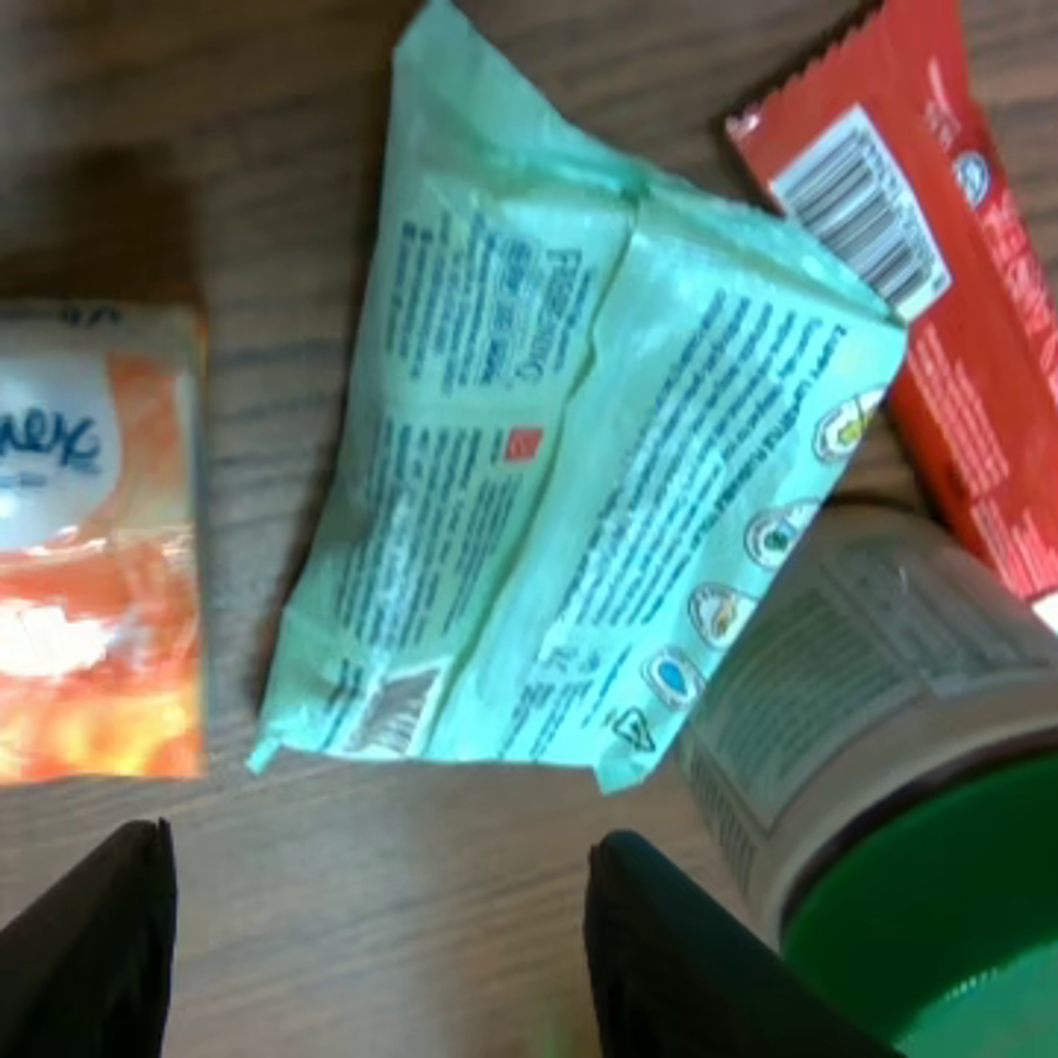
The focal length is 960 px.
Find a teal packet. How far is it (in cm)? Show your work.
Position in the image: (627, 351)
Edge pixels: (350, 384), (833, 484)
Size in the image = sqrt((833 - 350)^2 + (484 - 384)^2) = 493 px
Physical size ≈ 7.0 cm
Distance = focal length * physical size / size in the image = 960 * 7.0 / 493 = 13.6 cm
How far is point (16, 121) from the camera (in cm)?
12.0
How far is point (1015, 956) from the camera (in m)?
0.11
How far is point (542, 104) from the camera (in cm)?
11.4
